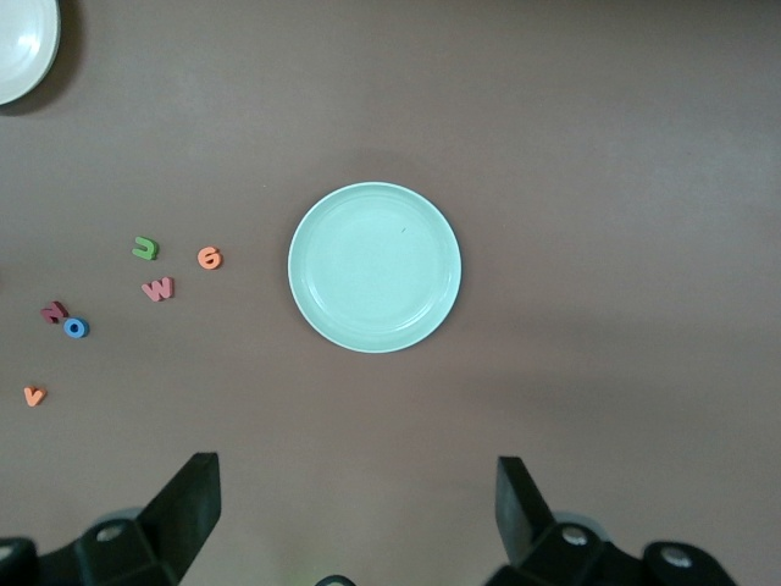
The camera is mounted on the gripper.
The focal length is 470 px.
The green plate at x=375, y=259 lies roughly 41.0 cm from the fingertips.
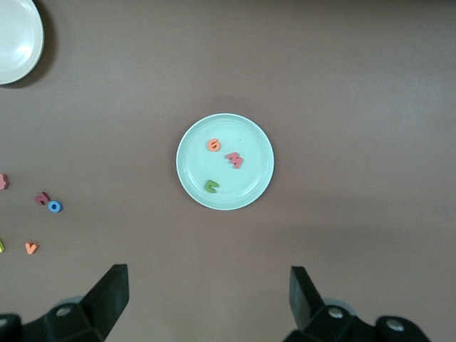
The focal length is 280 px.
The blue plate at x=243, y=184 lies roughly 42.9 cm from the fingertips.
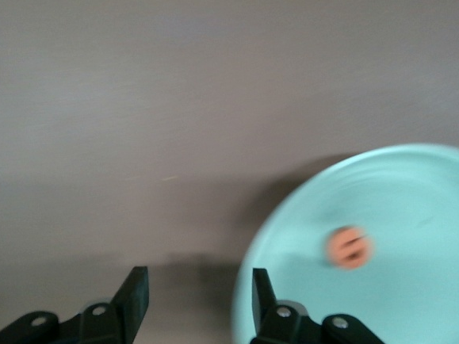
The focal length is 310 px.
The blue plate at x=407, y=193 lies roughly 14.1 cm from the fingertips.
